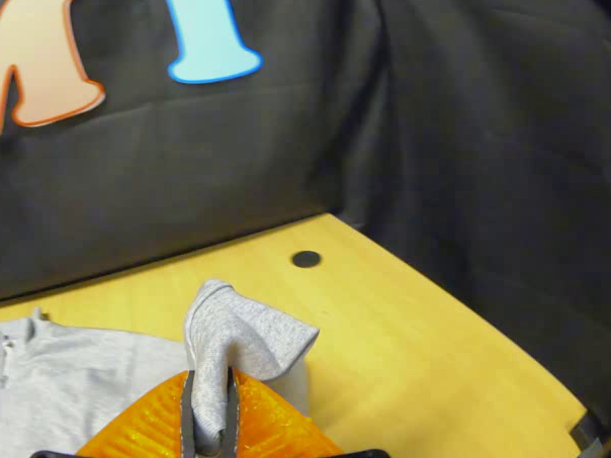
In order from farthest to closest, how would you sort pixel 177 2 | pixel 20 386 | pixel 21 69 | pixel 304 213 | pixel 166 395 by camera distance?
pixel 304 213 → pixel 177 2 → pixel 21 69 → pixel 20 386 → pixel 166 395

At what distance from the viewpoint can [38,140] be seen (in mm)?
366

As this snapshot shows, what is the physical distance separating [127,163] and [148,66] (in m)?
0.20

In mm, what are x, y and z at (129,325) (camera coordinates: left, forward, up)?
(254, 412, -165)

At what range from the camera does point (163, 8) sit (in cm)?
40.9

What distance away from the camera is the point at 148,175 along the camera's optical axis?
0.49m

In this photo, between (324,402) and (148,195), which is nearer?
(324,402)

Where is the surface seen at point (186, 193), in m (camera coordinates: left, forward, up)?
(0.206, 0.540, 0.073)

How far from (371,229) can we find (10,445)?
0.91 m

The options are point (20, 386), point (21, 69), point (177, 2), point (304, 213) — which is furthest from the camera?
point (304, 213)

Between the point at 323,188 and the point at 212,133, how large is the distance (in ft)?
0.95

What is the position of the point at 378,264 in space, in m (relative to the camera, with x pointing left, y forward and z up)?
(-0.136, 0.579, -0.070)

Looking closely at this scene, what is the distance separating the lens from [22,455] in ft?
0.50

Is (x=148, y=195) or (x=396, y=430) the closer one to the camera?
(x=396, y=430)

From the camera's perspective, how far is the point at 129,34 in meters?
0.40

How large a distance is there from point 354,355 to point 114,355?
1.026 feet

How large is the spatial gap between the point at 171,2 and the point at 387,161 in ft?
2.16

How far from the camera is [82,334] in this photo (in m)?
0.36

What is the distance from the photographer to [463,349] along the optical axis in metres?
0.38

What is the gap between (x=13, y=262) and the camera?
1.291 feet

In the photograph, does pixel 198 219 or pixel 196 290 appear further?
pixel 198 219

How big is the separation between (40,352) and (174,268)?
0.29m

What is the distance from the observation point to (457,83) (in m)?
0.65
